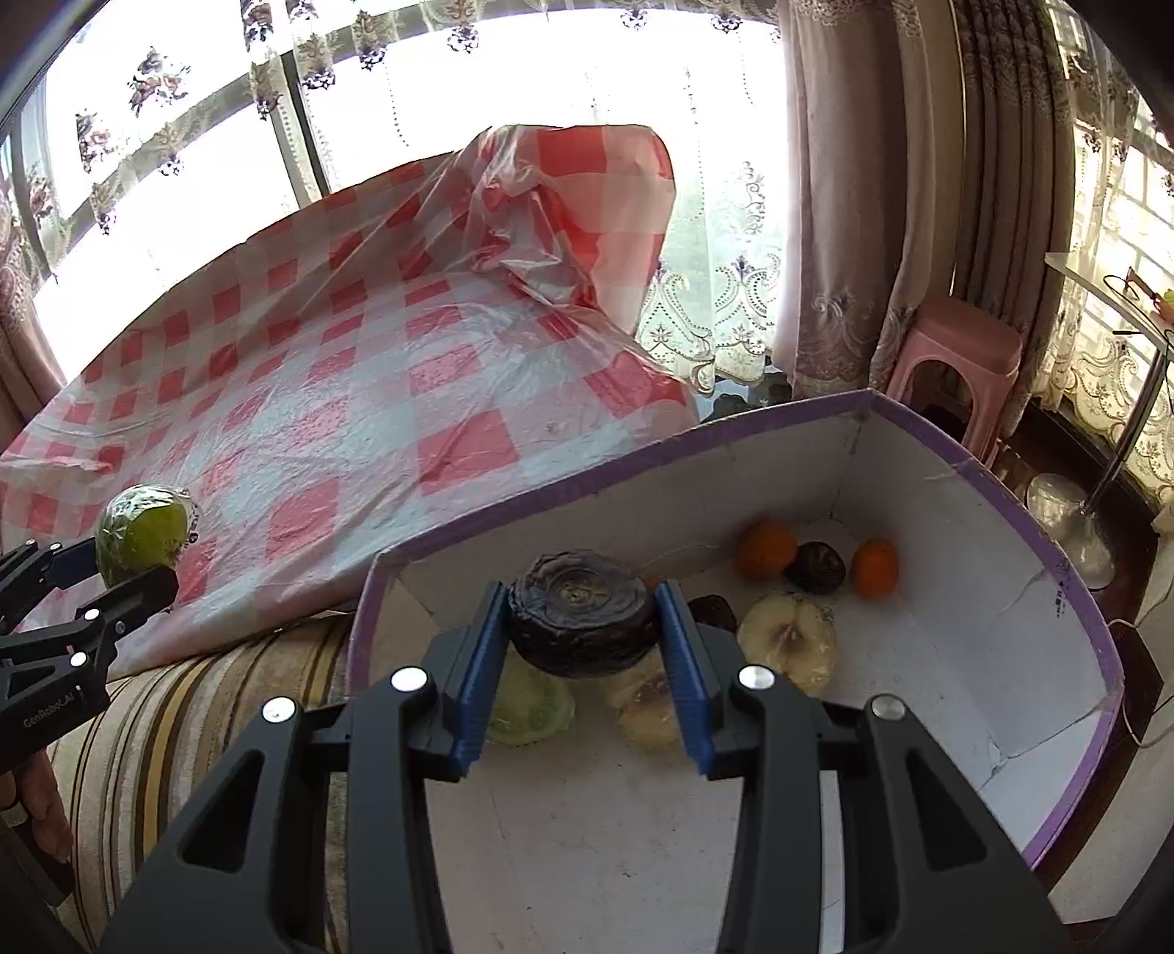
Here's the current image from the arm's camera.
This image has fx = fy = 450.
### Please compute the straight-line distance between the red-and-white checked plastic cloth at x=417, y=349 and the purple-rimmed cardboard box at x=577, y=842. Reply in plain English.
It comes to 385 mm.

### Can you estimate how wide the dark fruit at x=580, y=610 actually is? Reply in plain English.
Maybe 35 mm.

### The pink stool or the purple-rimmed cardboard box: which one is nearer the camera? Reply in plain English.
The purple-rimmed cardboard box is in front.

